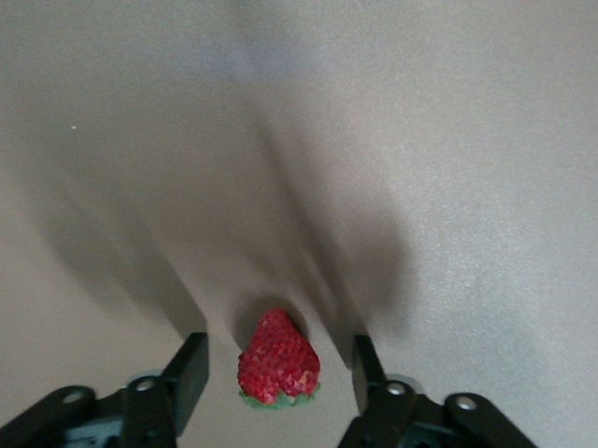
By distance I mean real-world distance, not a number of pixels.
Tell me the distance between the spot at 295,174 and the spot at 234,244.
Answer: 37 mm
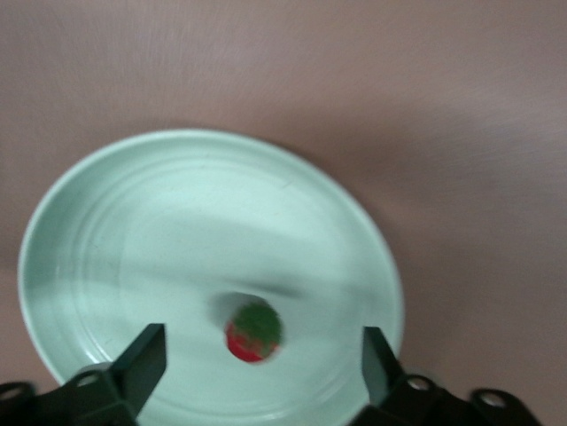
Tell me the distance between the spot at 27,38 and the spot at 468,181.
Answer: 227 mm
